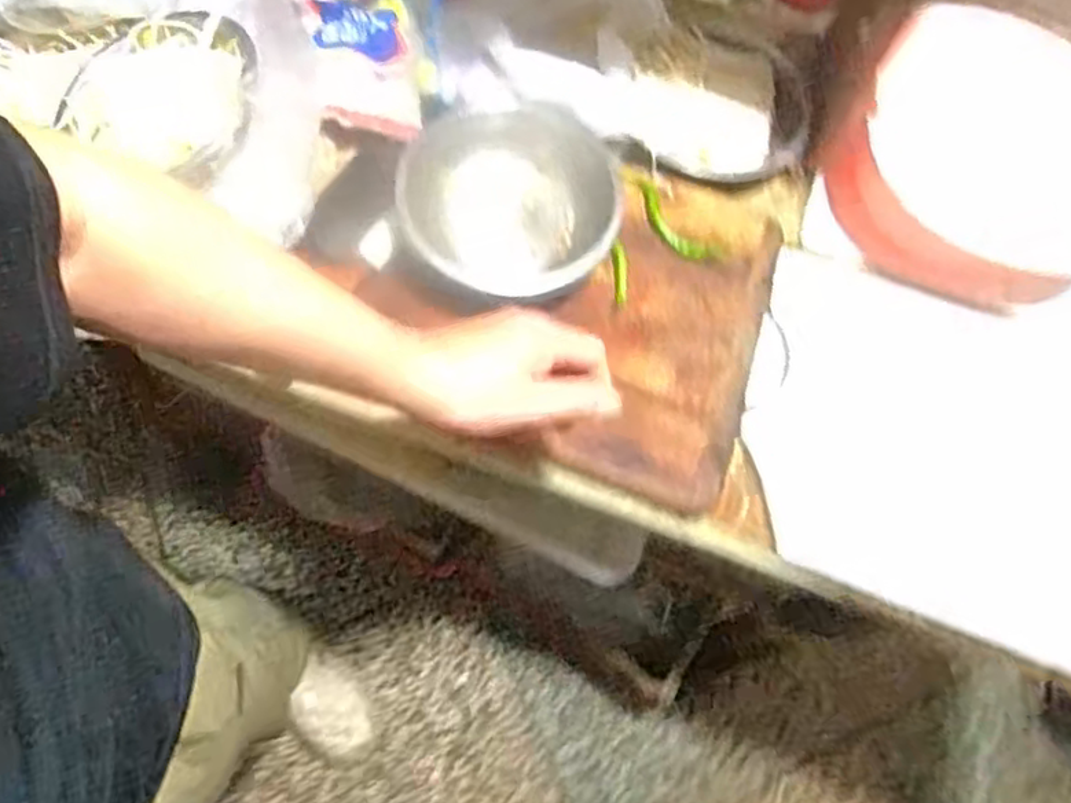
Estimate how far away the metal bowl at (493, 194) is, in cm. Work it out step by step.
Edges: (394, 205), (622, 205)
Real size ~ 19.4 cm
Apparent size = 622 - 394 = 228 px
Focal length ~ 840 px
Distance from the camera = focal length * real size / apparent size = 840 * 19.4 / 228 = 71.5 cm
